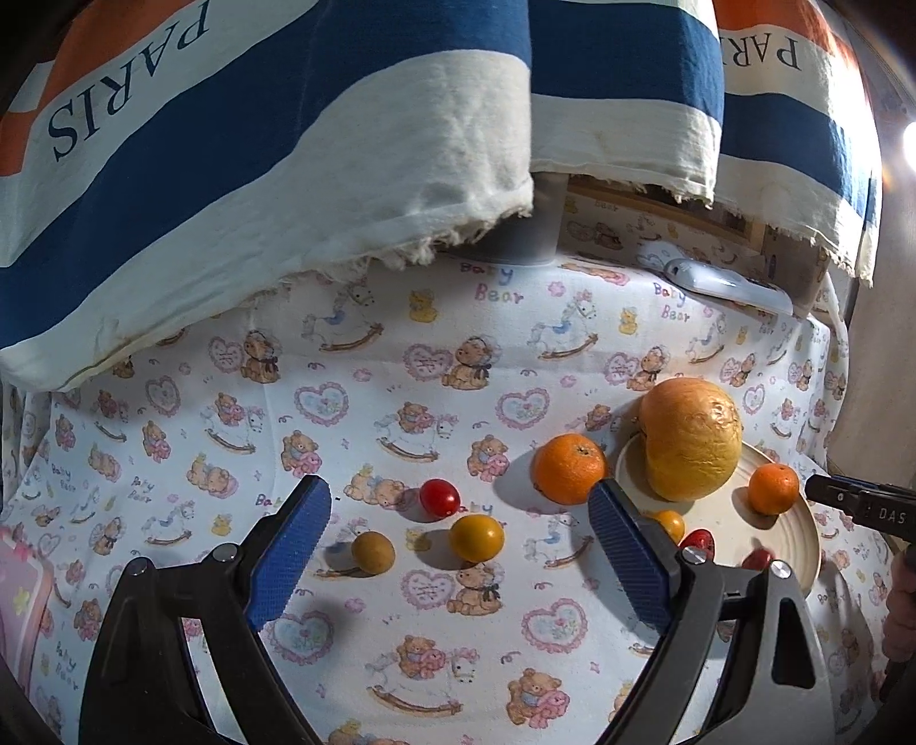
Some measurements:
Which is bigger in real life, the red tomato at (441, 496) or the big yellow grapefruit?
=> The big yellow grapefruit.
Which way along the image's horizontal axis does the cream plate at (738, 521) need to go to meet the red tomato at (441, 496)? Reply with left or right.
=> Left.
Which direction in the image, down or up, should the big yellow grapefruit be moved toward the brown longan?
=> Down.
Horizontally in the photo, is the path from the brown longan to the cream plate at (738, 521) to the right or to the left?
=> Right.
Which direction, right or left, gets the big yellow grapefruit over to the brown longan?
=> Left.
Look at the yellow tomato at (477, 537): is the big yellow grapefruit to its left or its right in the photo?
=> Right.
